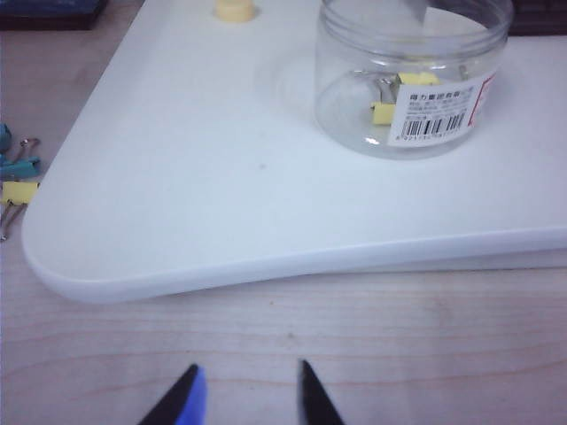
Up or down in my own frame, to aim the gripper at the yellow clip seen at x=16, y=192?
down
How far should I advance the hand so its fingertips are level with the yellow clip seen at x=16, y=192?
18.8 cm
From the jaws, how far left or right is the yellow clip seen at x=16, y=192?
18.4 cm left
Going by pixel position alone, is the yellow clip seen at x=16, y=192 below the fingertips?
no
